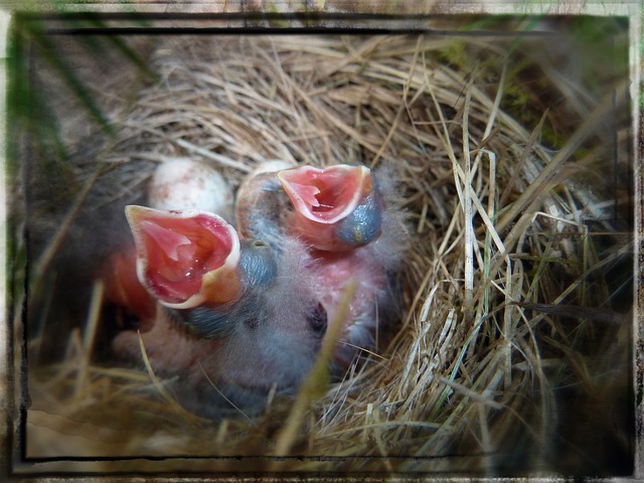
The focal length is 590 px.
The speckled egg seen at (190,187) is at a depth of 10 cm.
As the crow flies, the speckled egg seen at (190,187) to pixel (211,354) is 3 cm.
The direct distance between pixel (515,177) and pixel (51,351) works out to 8 cm.
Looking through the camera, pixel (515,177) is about 9 cm away.
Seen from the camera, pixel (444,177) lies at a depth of 10 cm.
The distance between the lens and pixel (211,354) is 10 cm.
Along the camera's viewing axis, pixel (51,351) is 10 cm out.
